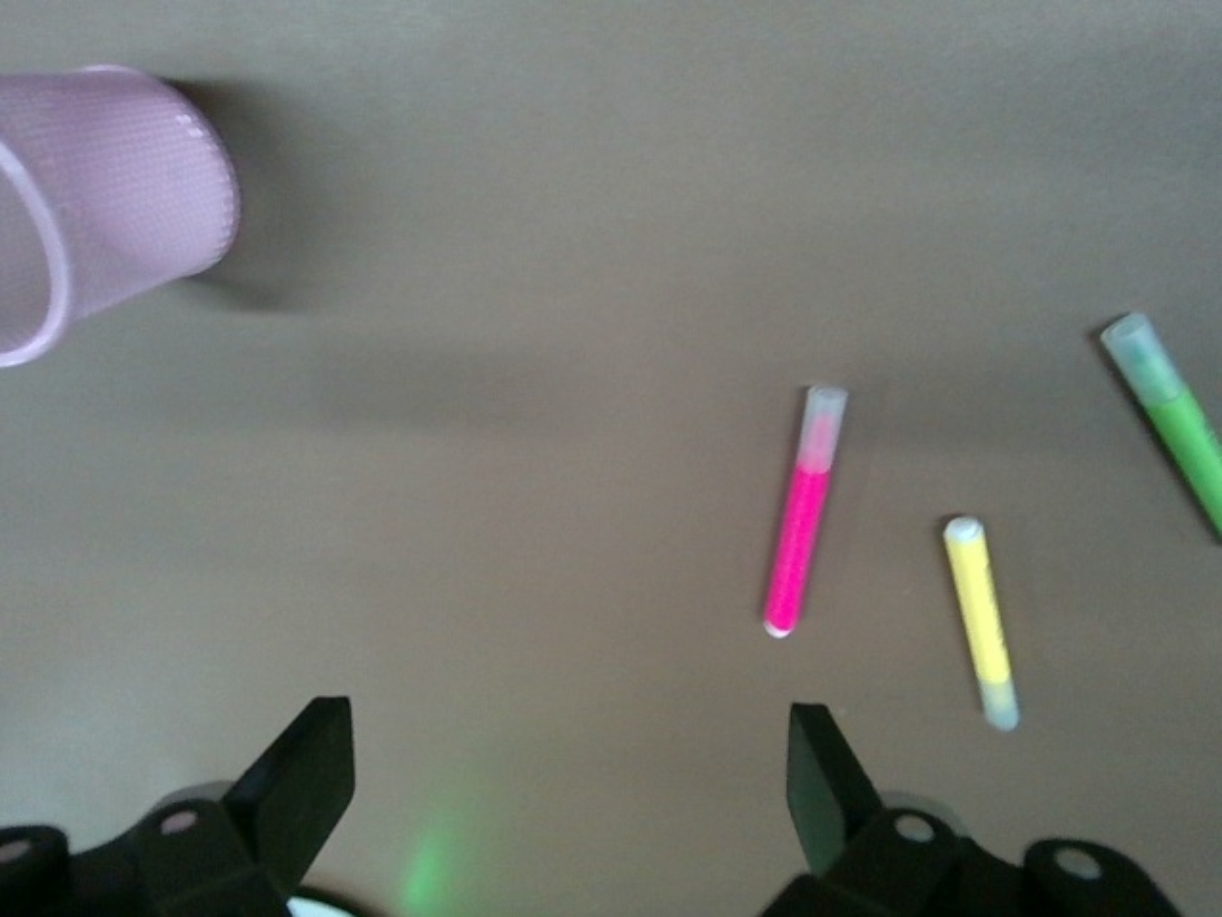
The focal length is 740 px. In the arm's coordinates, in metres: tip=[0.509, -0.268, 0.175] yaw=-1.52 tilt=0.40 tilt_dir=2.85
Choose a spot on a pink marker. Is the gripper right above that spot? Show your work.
Pink marker: at (825, 402)
Where the gripper would land: (649, 419)
Gap right in the image: about 0.075 m
Gap up in the image: about 0.013 m
Image right, in the arm's axes = (cos(yaw), sin(yaw)) = (cos(-1.52), sin(-1.52)) = (0.051, -0.999)
Image up, in the arm's axes = (-sin(yaw), cos(yaw)) = (0.999, 0.051)
Move = gap right * image right + gap up * image up = 0.075 * (0.051, -0.999) + 0.013 * (0.999, 0.051) = (0.017, -0.074) m
Target = tip + move = (0.509, -0.268) + (0.017, -0.074) = (0.526, -0.342) m
Length of the move = sqrt(0.017^2 + (-0.074)^2) = 0.076 m
Lined up (within 0.02 m)? 0.076 >= 0.02, so no
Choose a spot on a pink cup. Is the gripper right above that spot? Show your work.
Pink cup: at (117, 172)
Where the gripper would land: (649, 419)
Gap right in the image: about -0.170 m
Gap up in the image: about 0.111 m
Image right, in the arm's axes = (cos(yaw), sin(yaw)) = (cos(-1.52), sin(-1.52)) = (0.051, -0.999)
Image up, in the arm's axes = (-sin(yaw), cos(yaw)) = (0.999, 0.051)
Move = gap right * image right + gap up * image up = -0.170 * (0.051, -0.999) + 0.111 * (0.999, 0.051) = (0.102, 0.175) m
Target = tip + move = (0.509, -0.268) + (0.102, 0.175) = (0.611, -0.093) m
Length of the move = sqrt(0.102^2 + 0.175^2) = 0.203 m
Lined up (within 0.02 m)? 0.203 >= 0.02, so no
